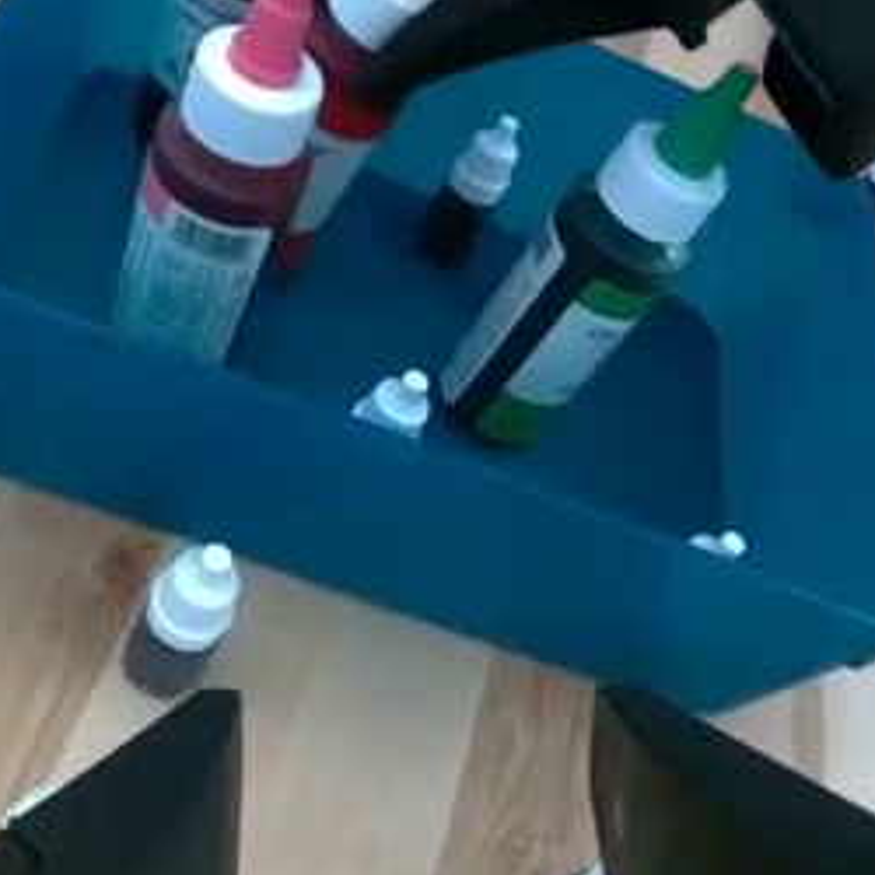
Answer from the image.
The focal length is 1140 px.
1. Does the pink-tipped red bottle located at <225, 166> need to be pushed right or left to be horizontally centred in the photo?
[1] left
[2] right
2
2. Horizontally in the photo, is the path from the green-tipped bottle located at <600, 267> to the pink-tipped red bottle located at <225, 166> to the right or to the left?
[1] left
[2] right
1
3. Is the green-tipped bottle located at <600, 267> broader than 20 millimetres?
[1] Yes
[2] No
1
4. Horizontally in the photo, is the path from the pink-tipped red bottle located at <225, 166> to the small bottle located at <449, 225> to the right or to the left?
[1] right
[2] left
1
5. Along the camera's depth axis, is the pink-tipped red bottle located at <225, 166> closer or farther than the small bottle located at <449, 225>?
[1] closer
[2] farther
1
